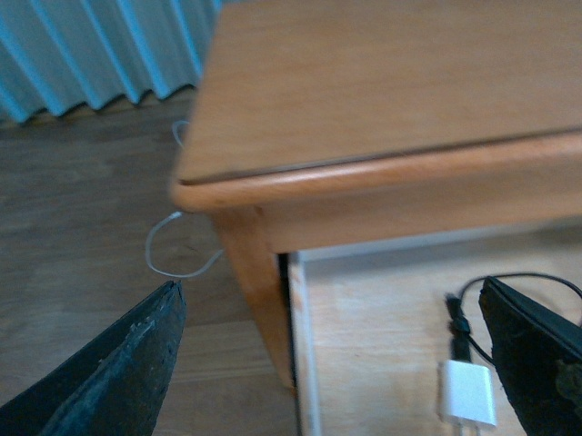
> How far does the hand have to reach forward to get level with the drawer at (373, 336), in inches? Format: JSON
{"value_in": 7.3}
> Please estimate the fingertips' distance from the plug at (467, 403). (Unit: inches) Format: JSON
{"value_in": 10.6}
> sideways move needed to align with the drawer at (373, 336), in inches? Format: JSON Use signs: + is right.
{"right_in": 3.0}
